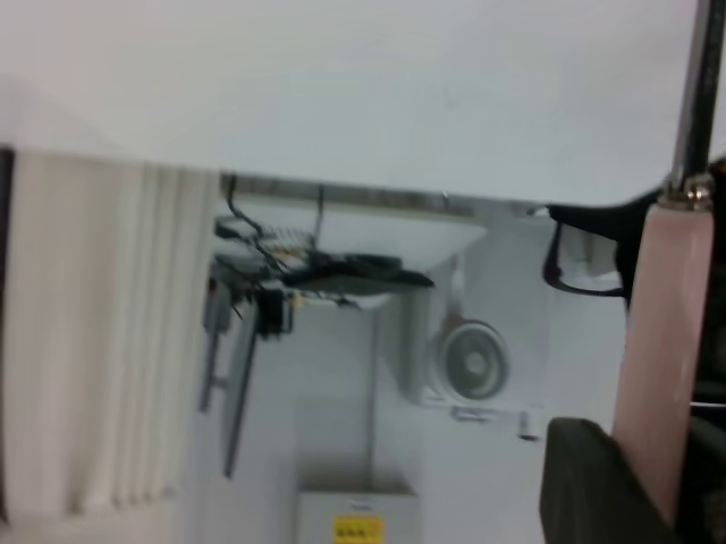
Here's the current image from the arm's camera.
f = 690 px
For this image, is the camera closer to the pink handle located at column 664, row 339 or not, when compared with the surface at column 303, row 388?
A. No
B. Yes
B
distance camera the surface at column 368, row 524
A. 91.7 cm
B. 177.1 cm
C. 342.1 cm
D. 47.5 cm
C
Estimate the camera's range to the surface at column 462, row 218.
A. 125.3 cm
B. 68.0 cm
A
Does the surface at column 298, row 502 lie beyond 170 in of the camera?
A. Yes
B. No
B
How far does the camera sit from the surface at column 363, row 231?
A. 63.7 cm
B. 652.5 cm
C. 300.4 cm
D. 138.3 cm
D
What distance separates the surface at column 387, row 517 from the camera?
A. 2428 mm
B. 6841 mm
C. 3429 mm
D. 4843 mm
C
